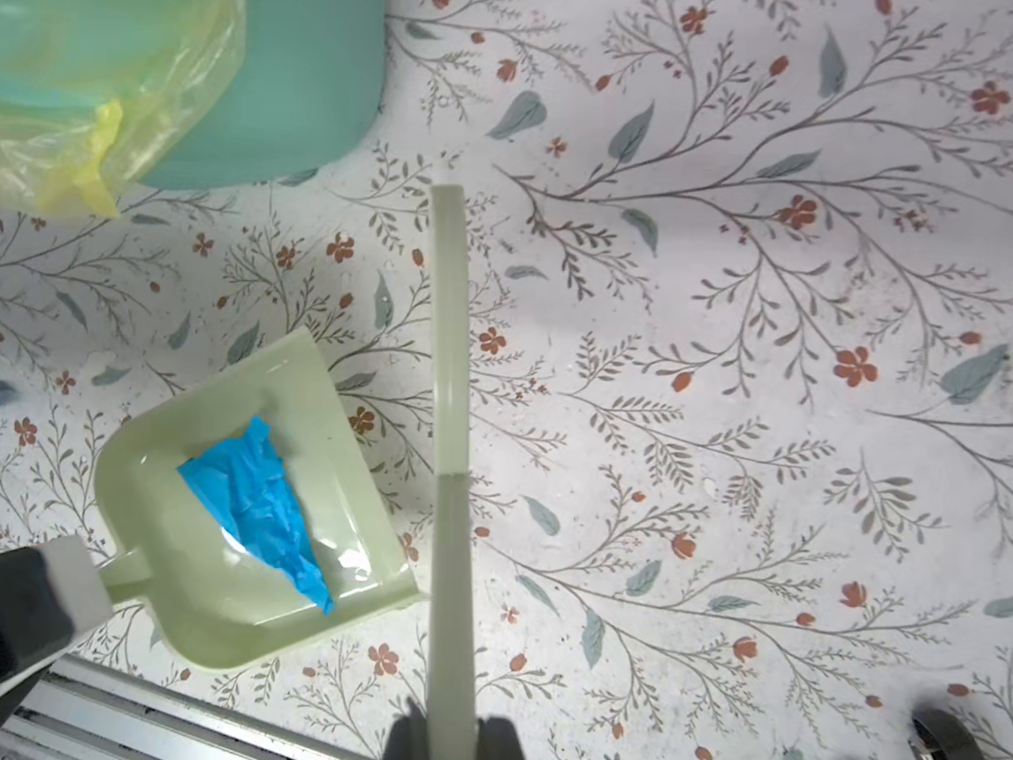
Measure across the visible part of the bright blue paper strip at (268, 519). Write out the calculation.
True size ≈ 9.4 cm
Endpoints: (219, 443), (328, 613)
Apparent size = √((328 − 219)² + (613 − 443)²) = 202 px
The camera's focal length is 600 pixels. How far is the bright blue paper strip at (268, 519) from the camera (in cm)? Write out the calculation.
Depth = focal length × true size / apparent size = 600 × 9.4 / 202 = 27.9 cm
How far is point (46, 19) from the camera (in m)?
0.158
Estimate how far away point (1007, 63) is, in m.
0.272
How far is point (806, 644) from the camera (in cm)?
29.7
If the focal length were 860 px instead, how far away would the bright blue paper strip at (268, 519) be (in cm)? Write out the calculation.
Depth = focal length × true size / apparent size = 860 × 9.4 / 202 = 40.0 cm
